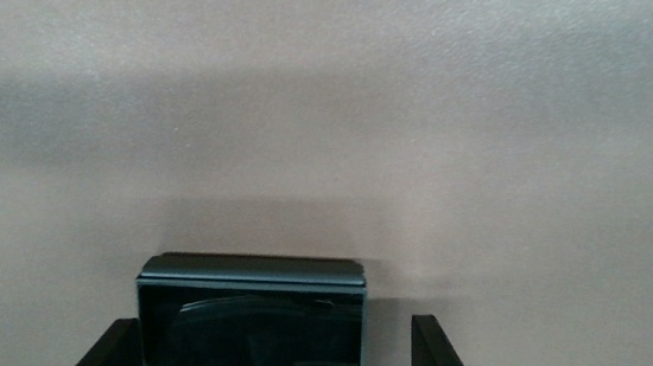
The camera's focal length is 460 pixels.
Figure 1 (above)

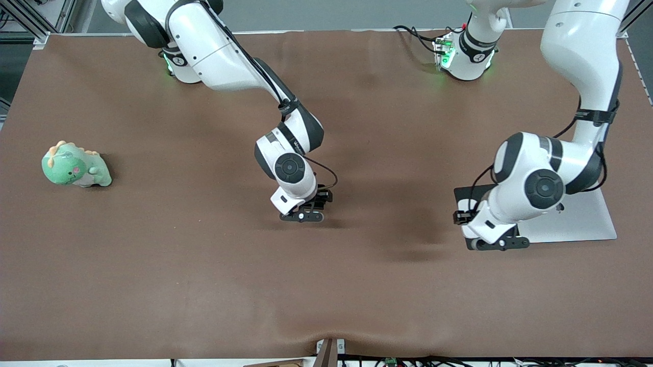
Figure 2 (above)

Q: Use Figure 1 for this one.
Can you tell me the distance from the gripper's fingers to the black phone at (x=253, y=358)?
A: 2cm.
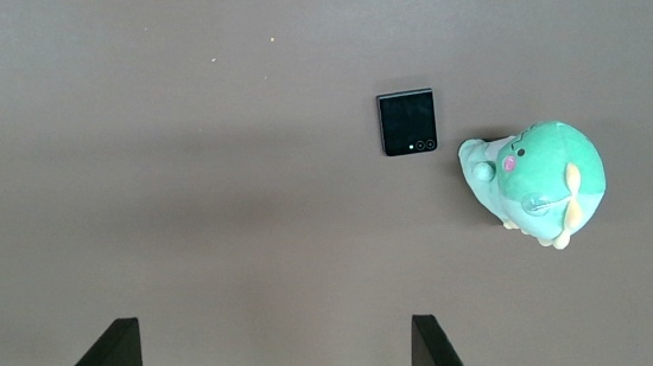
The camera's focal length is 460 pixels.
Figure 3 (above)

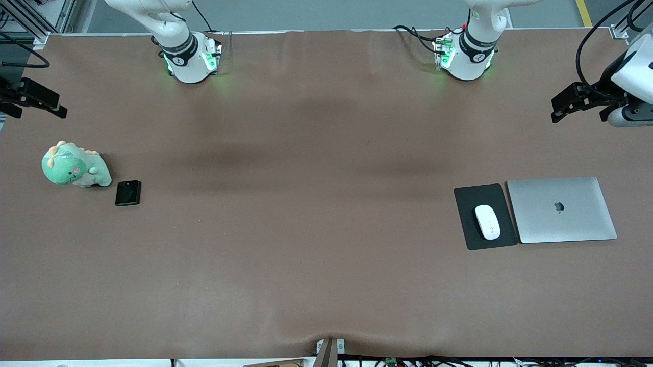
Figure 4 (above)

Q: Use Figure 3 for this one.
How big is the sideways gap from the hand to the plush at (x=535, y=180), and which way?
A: Right by 24cm.
